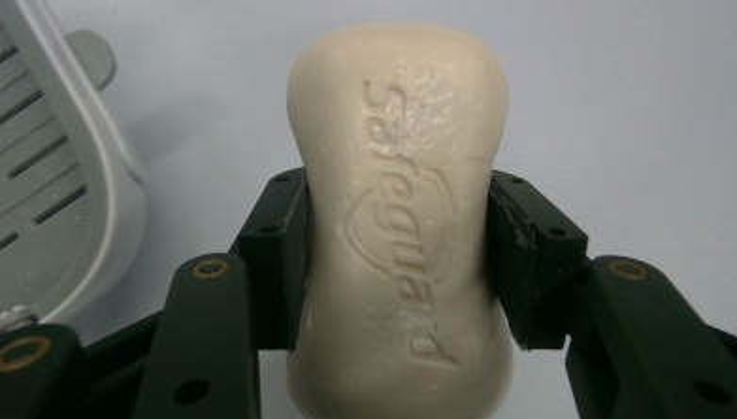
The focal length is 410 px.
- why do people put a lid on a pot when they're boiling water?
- The lid traps heat, so the water boils sooner and uses less energy.
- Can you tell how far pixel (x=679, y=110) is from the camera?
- 20.8 cm
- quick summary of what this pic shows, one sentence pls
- A black two-jaw gripper is around a cream bar of Safeguard soap on a plain pale surface, with part of a grey slotted dish at the left.
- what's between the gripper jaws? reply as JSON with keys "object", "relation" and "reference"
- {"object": "bar of soap", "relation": "between", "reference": "gripper jaws"}
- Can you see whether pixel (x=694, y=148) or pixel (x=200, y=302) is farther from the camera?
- pixel (x=694, y=148)
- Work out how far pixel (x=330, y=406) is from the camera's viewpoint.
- 7.7 cm
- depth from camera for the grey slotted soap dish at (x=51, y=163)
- 12.2 cm
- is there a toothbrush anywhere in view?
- No, there's no toothbrush in view.
